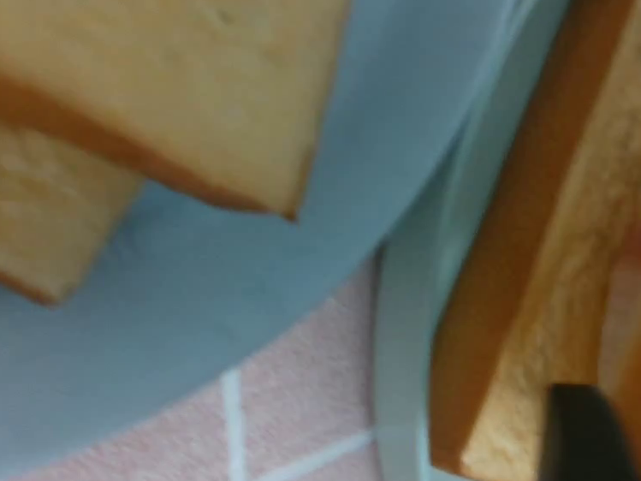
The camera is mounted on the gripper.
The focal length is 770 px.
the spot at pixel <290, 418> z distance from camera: 5.1 inches
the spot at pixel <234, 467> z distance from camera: 4.8 inches
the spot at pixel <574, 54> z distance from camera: 6.2 inches
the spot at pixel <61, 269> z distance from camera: 3.1 inches
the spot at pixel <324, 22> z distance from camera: 2.9 inches
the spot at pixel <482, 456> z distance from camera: 5.3 inches
